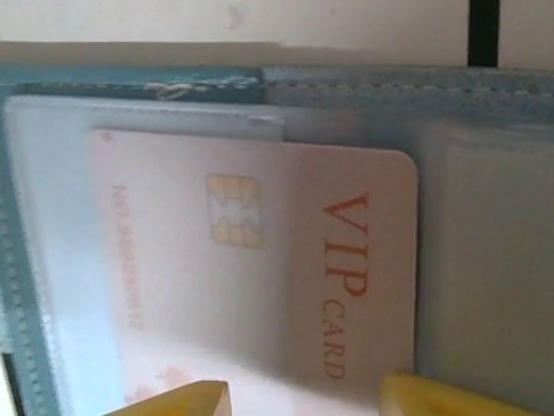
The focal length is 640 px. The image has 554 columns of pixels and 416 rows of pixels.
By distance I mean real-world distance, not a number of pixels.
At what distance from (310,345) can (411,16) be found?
2.09 inches

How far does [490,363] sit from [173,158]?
5.8 centimetres

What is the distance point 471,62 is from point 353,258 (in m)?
0.033

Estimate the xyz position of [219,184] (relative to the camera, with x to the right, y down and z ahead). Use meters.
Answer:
(-0.009, -0.004, 0.100)

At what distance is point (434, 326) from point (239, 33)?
0.172ft

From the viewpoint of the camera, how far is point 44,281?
0.405 feet

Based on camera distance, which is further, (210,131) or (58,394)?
(58,394)

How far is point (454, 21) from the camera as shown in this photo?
0.082 m

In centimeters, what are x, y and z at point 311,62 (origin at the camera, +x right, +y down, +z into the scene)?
(0.5, -2.1, 9.2)

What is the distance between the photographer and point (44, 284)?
124mm

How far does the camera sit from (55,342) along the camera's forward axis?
0.420ft

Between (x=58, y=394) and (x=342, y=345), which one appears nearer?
(x=342, y=345)

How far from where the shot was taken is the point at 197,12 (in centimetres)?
9.5

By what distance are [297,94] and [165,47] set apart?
0.077 feet

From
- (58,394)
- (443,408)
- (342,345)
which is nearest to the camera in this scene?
(443,408)

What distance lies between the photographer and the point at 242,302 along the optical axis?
106 millimetres

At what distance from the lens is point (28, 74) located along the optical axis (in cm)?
11.1

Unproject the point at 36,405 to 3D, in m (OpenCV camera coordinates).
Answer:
(-0.051, 0.042, 0.137)

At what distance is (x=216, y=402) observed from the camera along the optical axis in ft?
0.275

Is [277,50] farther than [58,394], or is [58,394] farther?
[58,394]

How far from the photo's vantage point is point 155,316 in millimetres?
114

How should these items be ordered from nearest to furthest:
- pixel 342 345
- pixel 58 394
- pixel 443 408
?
1. pixel 443 408
2. pixel 342 345
3. pixel 58 394

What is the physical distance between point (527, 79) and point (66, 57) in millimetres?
74
